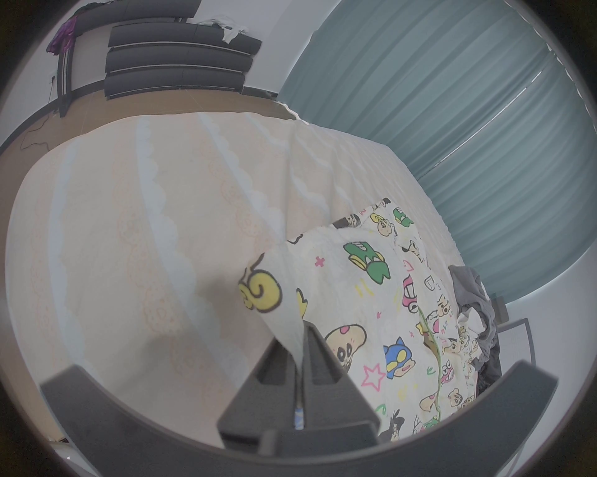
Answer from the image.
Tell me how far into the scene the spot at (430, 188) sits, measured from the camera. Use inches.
40.8
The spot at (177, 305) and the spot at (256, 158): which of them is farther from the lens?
spot at (256, 158)
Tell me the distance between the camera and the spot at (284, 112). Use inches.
58.2
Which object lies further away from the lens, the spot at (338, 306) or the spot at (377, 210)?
spot at (377, 210)
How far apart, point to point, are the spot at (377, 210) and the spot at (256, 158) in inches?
7.8
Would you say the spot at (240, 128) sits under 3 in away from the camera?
no
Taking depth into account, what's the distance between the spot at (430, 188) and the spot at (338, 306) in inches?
57.9
